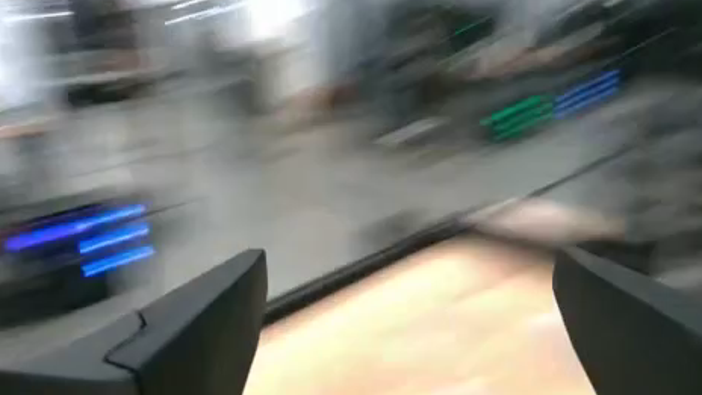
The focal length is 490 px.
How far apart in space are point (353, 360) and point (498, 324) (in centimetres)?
17.2

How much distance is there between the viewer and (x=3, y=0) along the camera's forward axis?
3069mm

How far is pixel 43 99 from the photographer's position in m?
3.20

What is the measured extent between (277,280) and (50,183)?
1528 millimetres

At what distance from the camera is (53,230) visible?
2.47m

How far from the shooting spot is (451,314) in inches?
22.33

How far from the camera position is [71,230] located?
8.199 feet

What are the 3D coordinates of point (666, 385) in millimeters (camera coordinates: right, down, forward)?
(47, 28, 72)

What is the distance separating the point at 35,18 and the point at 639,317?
153.82 inches

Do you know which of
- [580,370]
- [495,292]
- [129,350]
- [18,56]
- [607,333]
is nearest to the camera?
[129,350]

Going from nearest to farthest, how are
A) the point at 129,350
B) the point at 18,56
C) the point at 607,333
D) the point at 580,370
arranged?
the point at 129,350 < the point at 607,333 < the point at 580,370 < the point at 18,56

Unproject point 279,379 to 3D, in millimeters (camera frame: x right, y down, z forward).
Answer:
(-67, 169, 463)

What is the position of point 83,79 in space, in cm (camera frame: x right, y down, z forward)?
(-182.0, -80.7, 333.3)

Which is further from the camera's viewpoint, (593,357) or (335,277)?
(335,277)

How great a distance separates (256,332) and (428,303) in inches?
20.36

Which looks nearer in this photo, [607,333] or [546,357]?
[607,333]

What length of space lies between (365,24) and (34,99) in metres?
2.45

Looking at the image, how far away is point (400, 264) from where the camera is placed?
0.70 m

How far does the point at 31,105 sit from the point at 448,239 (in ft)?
10.94

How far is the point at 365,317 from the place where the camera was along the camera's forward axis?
56.7cm

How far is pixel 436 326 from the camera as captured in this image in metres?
0.55

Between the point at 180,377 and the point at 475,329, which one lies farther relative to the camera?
the point at 475,329

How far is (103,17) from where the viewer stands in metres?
3.39
